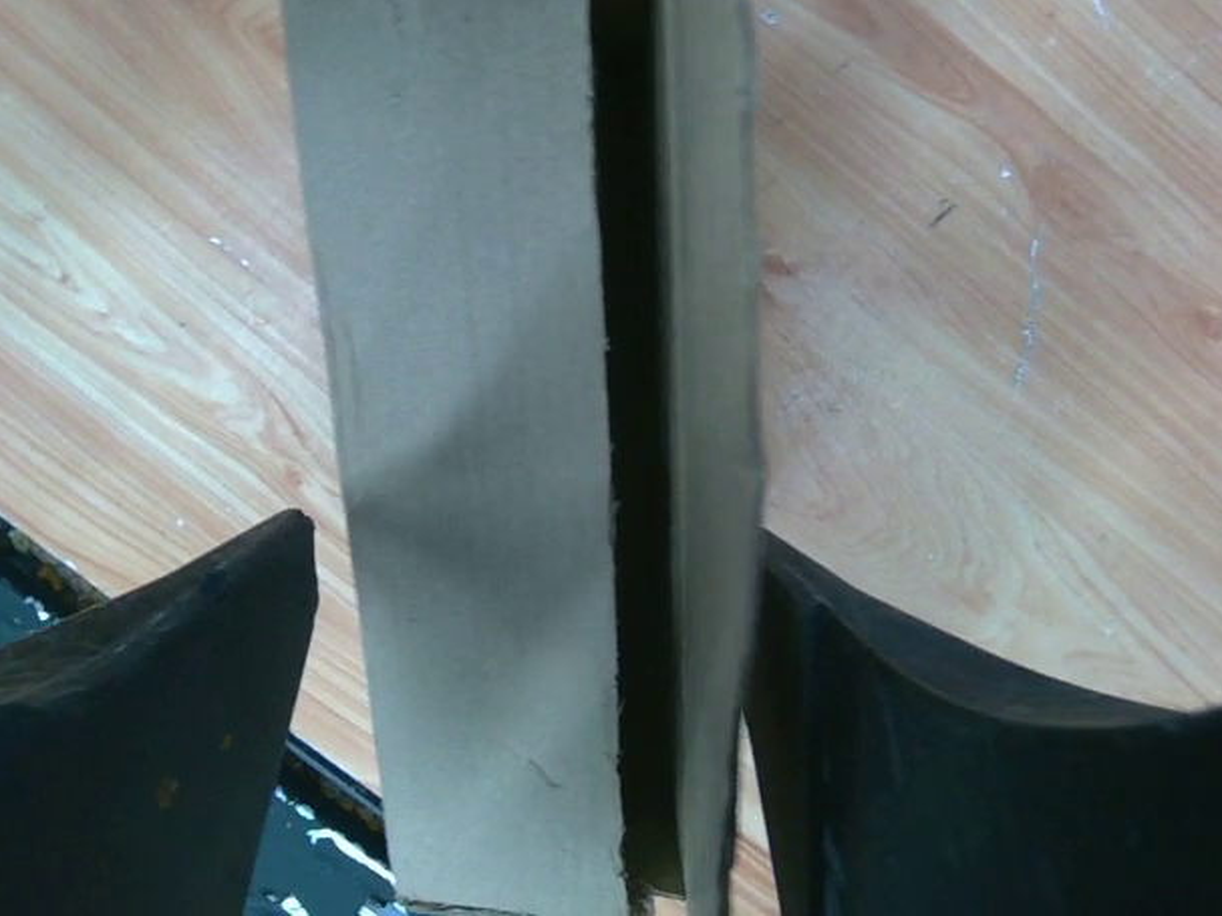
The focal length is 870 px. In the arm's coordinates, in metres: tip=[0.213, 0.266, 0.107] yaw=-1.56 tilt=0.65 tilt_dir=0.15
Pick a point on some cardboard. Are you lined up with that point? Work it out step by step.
Cardboard: pixel (522, 81)
Going straight down, the gripper lands at: (518, 532)
Error right in the image ≈ 0.002 m
Error up in the image ≈ 0.073 m
Image right, in the arm's axes = (cos(yaw), sin(yaw)) = (cos(-1.56), sin(-1.56)) = (0.011, -1.000)
Image up, in the arm's axes = (-sin(yaw), cos(yaw)) = (1.000, 0.011)
Move = error right * image right + error up * image up = 0.002 * (0.011, -1.000) + 0.073 * (1.000, 0.011) = (0.073, -0.001) m
New position = tip + move = (0.213, 0.266) + (0.073, -0.001) = (0.286, 0.265) m
Distance to move = sqrt(0.073^2 + (-0.001)^2) = 0.073 m
Lined up (within 0.02 m)? 0.073 >= 0.02, so no
